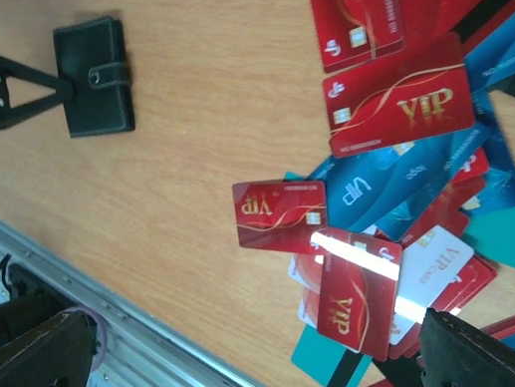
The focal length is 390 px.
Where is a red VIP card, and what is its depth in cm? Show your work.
Location: (278, 214)
Endpoints: (279, 183), (279, 250)
Size in the image = 250 - 183 = 67 px
Real size ~ 5.3 cm
Distance = focal length * real size / size in the image = 390 * 5.3 / 67 = 30.9 cm
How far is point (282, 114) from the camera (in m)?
0.286
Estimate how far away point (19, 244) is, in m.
0.572
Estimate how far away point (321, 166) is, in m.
0.274
